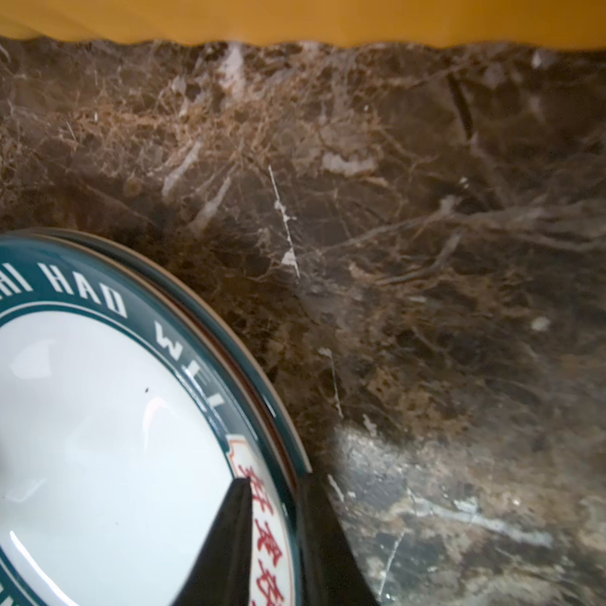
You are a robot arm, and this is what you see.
(1) How long is a straight line from the fingertips to the top plate at column 71, row 434? A rough figure will do. Tell me briefly.
Solution: About 0.10 metres from the top plate at column 71, row 434.
